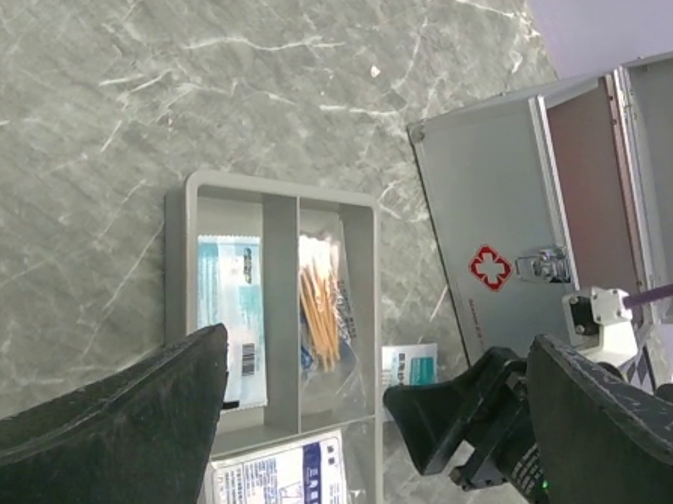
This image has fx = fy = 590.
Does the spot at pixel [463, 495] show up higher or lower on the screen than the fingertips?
lower

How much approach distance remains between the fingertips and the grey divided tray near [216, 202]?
167mm

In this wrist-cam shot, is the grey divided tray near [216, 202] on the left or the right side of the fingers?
left

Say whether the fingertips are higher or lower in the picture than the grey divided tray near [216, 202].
lower

